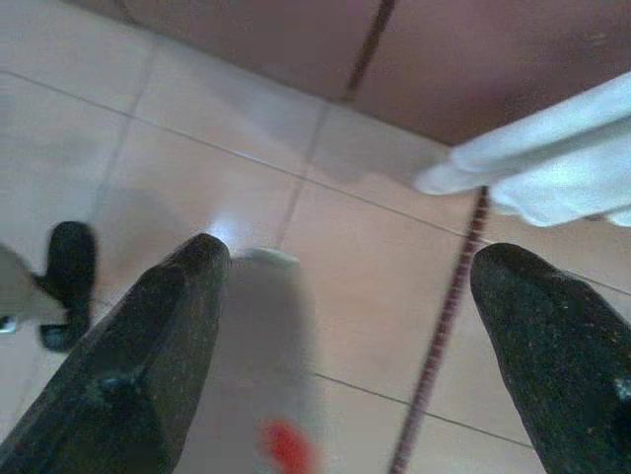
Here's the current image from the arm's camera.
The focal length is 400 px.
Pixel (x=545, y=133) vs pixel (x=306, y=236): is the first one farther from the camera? No.
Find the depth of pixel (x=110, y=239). 62.5 cm.
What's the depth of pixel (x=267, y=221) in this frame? 65.7 cm.
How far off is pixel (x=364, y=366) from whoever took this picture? 65.5 cm.
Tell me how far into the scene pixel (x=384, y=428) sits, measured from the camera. 65.8 cm.
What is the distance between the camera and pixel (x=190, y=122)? 64.2 cm.
